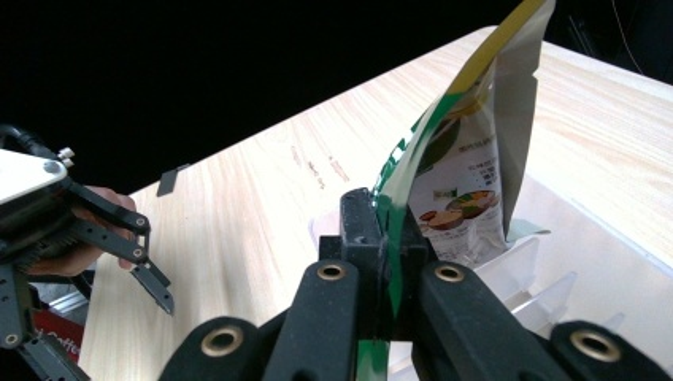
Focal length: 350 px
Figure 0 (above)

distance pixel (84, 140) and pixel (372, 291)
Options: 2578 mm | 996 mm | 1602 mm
996 mm

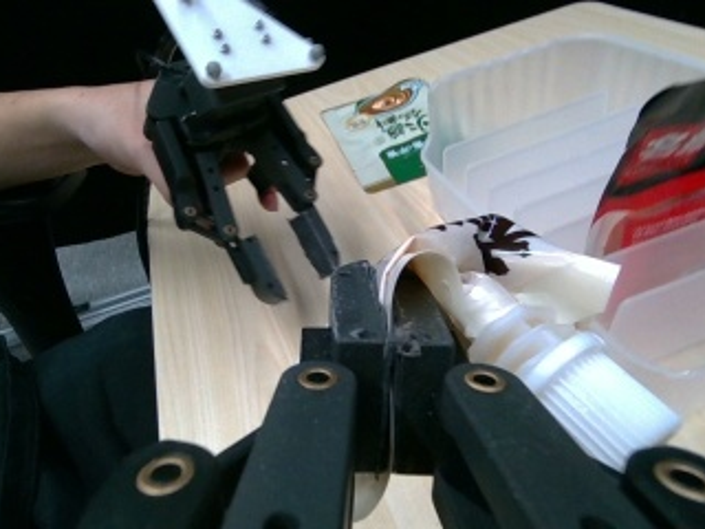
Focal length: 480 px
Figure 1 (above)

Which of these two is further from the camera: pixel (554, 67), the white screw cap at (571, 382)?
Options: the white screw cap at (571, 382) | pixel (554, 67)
pixel (554, 67)

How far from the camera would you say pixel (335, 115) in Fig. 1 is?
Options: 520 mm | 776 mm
520 mm

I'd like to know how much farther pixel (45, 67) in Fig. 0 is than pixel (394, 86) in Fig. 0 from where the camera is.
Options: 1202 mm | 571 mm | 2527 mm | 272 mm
272 mm

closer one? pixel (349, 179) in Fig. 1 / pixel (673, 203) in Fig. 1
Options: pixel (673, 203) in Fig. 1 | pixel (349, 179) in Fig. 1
pixel (673, 203) in Fig. 1

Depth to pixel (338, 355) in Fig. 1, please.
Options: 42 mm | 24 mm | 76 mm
76 mm

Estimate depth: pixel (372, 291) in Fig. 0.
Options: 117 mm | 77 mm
77 mm

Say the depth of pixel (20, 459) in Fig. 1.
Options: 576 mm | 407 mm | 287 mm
287 mm

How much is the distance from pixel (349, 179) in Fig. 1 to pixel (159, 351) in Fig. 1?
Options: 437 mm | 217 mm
217 mm

